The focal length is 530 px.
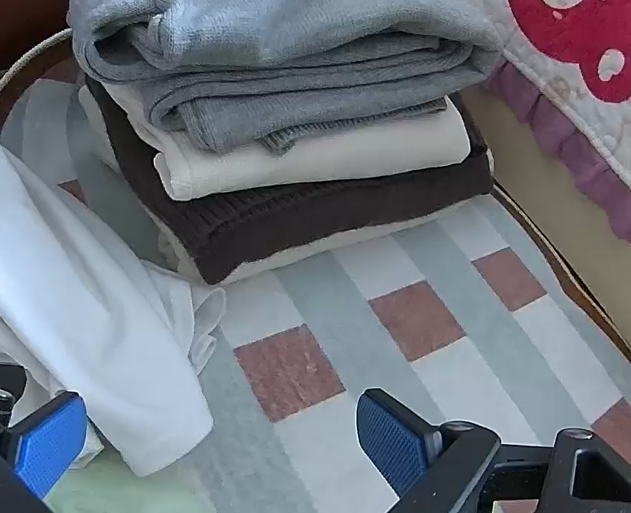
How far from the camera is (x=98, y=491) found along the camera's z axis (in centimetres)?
30.8

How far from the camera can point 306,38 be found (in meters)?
0.32

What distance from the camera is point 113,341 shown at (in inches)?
12.98

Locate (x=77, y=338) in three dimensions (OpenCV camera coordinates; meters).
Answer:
(-0.149, 0.051, 0.316)

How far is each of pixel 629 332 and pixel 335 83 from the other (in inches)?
15.38

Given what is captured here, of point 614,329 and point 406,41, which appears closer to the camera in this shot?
point 406,41

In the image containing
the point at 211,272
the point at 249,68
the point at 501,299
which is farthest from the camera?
the point at 501,299

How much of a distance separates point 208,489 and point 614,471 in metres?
0.30

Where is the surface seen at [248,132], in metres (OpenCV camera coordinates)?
(-0.041, -0.078, 0.333)

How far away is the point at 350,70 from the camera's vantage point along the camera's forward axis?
35.4 centimetres

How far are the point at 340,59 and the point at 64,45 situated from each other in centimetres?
31.5

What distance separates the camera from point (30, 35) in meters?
0.51

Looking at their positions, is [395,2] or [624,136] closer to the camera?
[395,2]

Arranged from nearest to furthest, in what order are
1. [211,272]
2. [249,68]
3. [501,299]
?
[249,68] → [211,272] → [501,299]

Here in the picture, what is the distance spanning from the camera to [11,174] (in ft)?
1.22

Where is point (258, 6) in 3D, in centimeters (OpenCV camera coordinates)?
(-3.0, -15.6, 31.1)

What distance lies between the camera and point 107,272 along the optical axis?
0.35 m

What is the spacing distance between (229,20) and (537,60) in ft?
1.19

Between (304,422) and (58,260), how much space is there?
210 millimetres

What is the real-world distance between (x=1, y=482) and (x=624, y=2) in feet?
1.79

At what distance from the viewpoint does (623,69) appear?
42.7 centimetres

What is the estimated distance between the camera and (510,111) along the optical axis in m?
0.57
